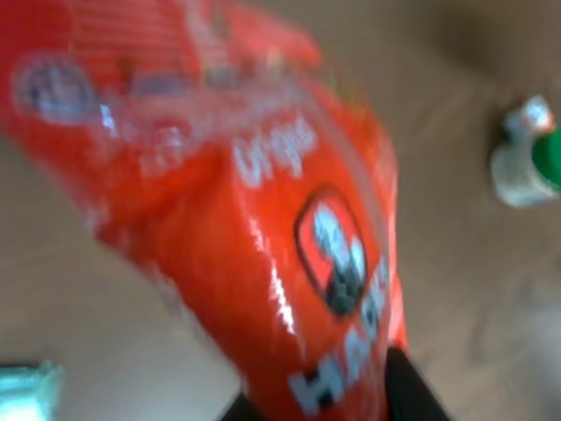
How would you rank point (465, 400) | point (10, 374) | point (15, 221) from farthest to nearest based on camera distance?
point (465, 400)
point (15, 221)
point (10, 374)

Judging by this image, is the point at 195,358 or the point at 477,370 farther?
the point at 477,370

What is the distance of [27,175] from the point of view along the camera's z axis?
331mm

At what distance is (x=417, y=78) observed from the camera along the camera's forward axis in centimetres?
46.6

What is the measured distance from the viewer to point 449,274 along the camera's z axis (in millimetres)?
422

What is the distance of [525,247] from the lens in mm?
461

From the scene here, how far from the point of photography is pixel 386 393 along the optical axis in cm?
6.8

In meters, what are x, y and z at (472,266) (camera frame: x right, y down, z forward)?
(0.200, 0.059, 0.433)

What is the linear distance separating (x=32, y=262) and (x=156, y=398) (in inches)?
5.11

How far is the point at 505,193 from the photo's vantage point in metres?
0.448

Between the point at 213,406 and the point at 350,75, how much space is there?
32.8 cm

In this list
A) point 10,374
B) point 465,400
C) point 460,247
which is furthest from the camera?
point 460,247

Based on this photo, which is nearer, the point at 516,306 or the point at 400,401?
the point at 400,401

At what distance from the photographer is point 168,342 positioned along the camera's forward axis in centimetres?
33.3

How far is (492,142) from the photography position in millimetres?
480

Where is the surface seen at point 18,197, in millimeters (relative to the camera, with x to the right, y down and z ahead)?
(-184, -9, 326)

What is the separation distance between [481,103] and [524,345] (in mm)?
276

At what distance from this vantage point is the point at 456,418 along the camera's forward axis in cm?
38.9

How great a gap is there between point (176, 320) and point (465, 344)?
0.275 meters

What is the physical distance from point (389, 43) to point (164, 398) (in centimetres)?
40.4

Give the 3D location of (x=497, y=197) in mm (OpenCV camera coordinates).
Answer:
(244, -15, 465)

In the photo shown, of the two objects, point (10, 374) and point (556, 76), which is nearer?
point (10, 374)

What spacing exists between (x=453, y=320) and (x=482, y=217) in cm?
12.0
